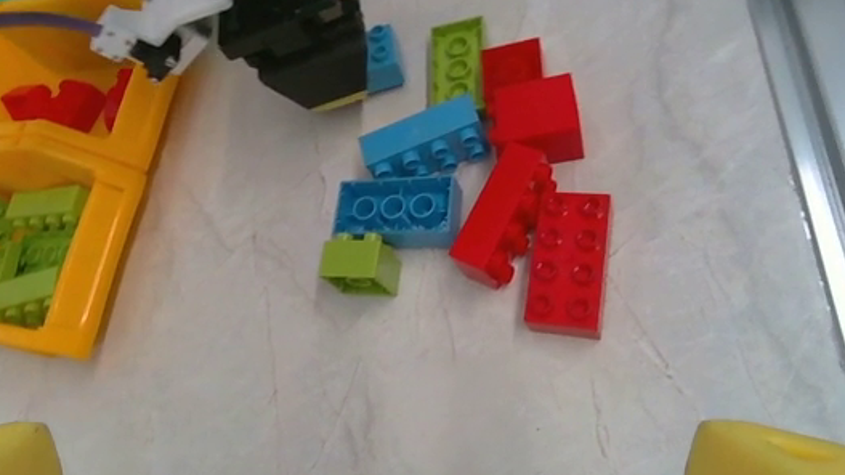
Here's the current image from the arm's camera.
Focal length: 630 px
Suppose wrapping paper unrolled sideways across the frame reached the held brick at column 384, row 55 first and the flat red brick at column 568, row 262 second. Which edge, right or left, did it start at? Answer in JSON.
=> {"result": "left"}
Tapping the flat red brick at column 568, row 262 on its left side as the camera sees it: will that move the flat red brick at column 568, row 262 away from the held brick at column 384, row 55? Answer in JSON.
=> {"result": "yes"}
